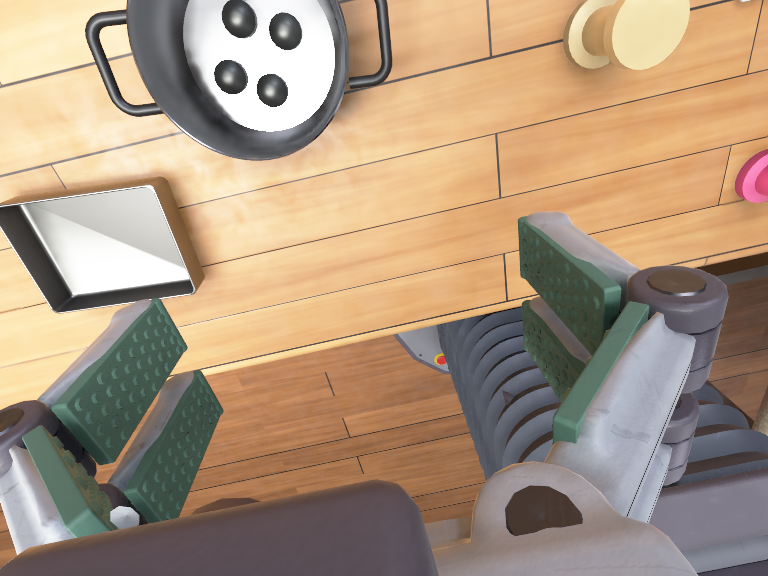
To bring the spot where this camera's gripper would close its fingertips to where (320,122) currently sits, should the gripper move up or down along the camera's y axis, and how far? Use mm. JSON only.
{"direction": "up", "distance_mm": 173}

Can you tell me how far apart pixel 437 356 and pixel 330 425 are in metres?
0.728

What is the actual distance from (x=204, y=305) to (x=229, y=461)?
59.39 inches

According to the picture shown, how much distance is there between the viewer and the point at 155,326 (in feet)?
0.395

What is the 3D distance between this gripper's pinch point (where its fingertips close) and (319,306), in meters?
0.444

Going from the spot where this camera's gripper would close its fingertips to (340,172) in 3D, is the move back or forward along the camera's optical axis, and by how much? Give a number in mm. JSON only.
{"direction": "forward", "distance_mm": 347}

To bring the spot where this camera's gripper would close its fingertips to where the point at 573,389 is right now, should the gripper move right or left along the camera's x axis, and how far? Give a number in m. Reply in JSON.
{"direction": "right", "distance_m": 0.039}

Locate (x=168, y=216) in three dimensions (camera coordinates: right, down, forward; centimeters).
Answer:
(-24.5, -8.1, 45.6)

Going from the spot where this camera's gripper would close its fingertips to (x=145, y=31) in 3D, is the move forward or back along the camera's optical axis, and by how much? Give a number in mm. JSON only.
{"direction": "forward", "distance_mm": 207}

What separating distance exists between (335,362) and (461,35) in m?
1.297

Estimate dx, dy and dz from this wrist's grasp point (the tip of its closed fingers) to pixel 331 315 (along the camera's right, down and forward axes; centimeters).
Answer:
(-6.6, 2.8, 44.5)

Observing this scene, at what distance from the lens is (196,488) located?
1.859m

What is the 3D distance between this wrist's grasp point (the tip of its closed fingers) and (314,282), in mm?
426

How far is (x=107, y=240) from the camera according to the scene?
496mm

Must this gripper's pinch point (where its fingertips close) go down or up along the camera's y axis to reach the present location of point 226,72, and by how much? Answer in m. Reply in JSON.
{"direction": "up", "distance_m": 0.227}

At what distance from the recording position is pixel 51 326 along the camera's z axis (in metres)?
0.552

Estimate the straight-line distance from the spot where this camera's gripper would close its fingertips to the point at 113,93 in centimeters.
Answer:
36.3

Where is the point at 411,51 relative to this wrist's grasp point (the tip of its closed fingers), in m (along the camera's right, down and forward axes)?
(0.039, -0.264, 0.291)

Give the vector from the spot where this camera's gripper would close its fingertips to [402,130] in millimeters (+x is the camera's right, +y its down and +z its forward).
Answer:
(31, -195, 329)

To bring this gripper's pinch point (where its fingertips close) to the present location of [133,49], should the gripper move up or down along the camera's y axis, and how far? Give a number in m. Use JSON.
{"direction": "up", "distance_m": 0.209}
